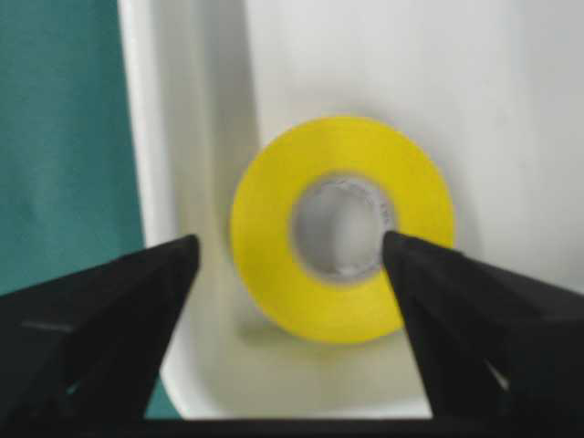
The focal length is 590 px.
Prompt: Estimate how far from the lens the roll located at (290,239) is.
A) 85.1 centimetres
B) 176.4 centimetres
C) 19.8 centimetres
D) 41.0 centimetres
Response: C) 19.8 centimetres

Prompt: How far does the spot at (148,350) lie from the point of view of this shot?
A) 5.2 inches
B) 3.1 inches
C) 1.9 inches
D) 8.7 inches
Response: A) 5.2 inches

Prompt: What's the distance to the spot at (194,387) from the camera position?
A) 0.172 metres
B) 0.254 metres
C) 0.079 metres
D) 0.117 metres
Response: A) 0.172 metres

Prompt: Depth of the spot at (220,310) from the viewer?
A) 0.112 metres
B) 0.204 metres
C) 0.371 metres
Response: B) 0.204 metres

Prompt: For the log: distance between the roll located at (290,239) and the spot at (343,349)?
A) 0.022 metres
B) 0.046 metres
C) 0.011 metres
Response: B) 0.046 metres

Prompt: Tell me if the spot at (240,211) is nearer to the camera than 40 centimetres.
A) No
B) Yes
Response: B) Yes

